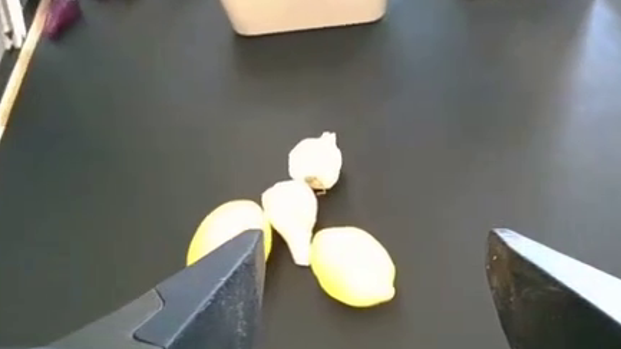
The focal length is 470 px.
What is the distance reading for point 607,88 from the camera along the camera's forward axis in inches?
16.75

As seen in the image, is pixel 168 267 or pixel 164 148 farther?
pixel 164 148

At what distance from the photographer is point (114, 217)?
0.42 meters

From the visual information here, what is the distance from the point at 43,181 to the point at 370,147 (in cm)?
30.7

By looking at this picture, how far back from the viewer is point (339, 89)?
18.61 inches

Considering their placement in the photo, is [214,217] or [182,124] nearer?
[214,217]

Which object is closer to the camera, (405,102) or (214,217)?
(214,217)

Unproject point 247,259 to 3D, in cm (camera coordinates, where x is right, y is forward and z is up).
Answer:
(-1.2, 9.1, -1.6)

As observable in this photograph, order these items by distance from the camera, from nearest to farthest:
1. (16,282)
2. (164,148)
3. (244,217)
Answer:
(244,217) → (16,282) → (164,148)

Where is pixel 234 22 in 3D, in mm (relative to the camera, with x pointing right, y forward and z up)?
(-81, 517, 165)

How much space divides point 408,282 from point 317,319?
0.240ft

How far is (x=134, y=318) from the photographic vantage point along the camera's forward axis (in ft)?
0.22

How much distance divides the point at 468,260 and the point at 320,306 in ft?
0.39

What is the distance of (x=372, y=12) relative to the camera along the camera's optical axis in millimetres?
510

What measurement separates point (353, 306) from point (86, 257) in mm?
227

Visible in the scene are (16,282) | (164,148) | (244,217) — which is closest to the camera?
(244,217)

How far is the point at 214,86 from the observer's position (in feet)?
1.64

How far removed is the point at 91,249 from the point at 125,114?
0.15 meters

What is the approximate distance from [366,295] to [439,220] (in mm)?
99

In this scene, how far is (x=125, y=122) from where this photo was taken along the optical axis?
0.49 m

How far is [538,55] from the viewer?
0.46m

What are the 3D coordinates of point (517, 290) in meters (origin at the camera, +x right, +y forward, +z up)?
(0.041, 0.089, -0.023)

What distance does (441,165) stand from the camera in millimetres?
403
